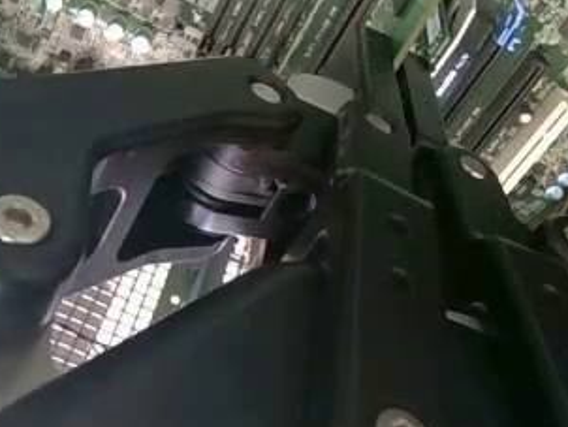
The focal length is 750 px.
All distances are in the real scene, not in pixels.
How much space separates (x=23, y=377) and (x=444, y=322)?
44mm

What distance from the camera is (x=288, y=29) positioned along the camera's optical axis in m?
0.322

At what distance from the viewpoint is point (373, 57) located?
0.491ft

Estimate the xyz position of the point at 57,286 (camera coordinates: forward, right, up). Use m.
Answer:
(0.075, -0.022, -0.007)

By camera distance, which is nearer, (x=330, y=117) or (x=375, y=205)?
(x=375, y=205)

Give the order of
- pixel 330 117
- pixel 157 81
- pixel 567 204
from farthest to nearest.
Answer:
pixel 567 204
pixel 330 117
pixel 157 81

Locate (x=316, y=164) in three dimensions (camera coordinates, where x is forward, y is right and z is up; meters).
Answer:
(0.125, 0.006, 0.008)

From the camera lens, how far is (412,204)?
10.2 cm

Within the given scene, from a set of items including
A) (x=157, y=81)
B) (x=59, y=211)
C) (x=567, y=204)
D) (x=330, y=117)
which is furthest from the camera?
(x=567, y=204)

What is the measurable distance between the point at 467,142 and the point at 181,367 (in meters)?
0.288

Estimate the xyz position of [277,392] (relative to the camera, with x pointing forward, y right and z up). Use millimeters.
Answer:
(76, -1, -17)

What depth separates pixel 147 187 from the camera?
105 millimetres

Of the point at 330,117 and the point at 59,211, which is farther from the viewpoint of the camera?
the point at 330,117

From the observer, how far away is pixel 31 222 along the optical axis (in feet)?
0.253

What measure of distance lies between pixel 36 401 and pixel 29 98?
1.58 inches

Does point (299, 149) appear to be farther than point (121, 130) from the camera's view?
Yes

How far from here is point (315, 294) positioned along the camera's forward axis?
0.293 ft

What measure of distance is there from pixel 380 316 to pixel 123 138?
0.128 feet

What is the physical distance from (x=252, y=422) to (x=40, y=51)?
0.311m

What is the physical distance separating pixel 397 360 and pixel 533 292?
0.028 meters

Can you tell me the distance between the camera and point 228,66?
0.120m

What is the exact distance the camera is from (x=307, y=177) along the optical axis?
0.405ft

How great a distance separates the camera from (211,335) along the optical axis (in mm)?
78
